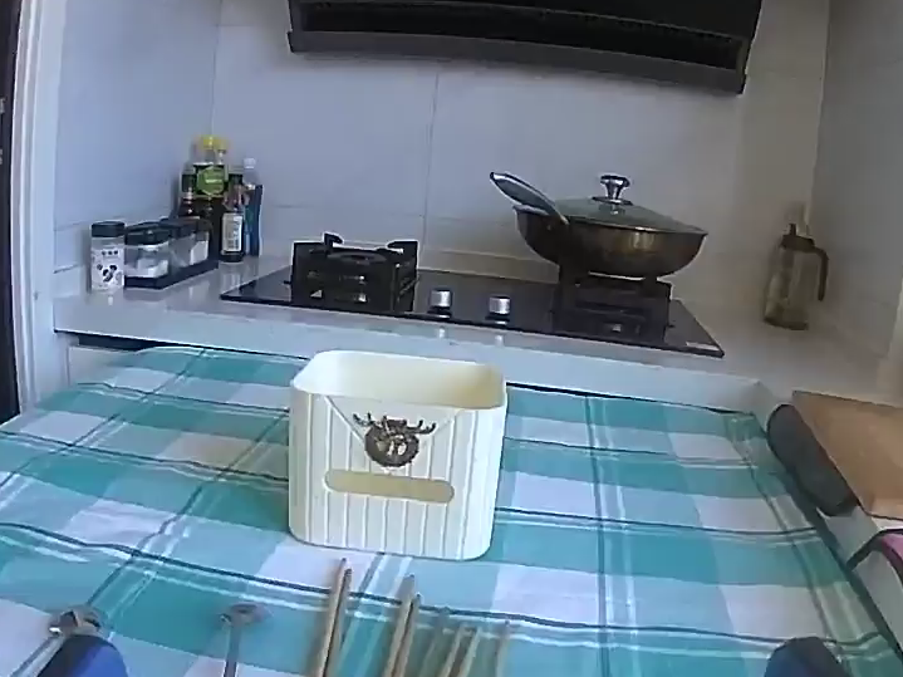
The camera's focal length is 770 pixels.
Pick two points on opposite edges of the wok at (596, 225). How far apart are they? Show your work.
Physical size ≈ 28.3 cm
Edge pixels: (518, 224), (696, 228)
Size in the image = √((696 − 518)² + (228 − 224)²) = 178 px
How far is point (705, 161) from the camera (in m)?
1.41
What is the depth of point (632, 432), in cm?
88.6
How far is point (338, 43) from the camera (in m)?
1.36
